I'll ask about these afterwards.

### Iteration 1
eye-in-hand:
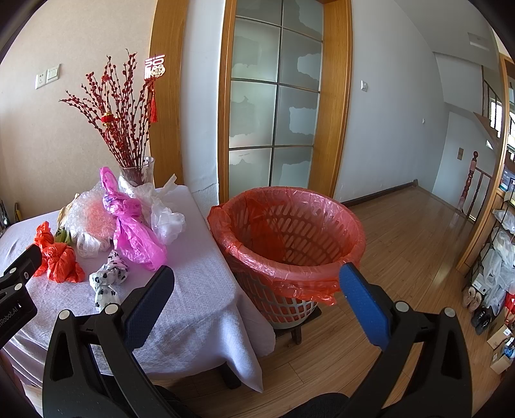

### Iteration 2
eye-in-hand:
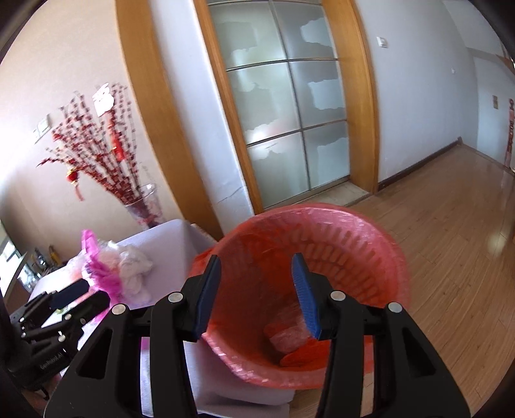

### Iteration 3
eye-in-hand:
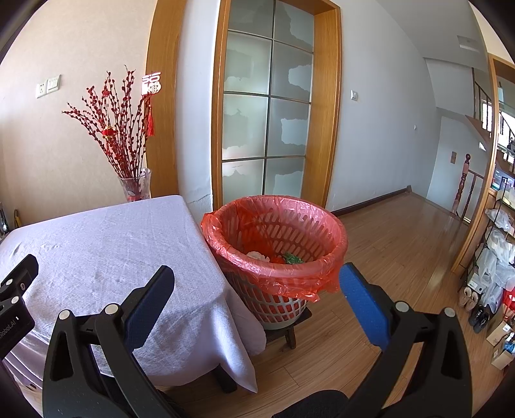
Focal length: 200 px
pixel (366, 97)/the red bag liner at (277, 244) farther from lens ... pixel (366, 97)
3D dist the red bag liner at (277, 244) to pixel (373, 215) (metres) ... 2.0
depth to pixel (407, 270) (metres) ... 1.2
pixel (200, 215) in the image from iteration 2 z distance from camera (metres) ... 1.0
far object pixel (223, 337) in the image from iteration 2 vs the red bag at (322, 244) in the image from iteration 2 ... red bag at (322, 244) in the image from iteration 2
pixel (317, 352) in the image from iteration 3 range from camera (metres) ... 0.7
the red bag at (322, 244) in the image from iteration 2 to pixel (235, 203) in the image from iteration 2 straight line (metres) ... 0.8
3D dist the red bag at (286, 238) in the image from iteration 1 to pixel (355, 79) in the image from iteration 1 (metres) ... 1.5
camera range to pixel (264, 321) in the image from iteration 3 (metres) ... 0.4
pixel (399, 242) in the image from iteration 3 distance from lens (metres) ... 1.6
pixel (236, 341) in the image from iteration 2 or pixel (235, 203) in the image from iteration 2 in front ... pixel (236, 341) in the image from iteration 2
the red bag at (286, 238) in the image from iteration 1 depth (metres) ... 0.5
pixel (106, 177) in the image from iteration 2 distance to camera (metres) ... 0.4
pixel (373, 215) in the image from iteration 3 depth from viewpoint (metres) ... 2.0
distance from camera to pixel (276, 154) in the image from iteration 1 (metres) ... 1.6
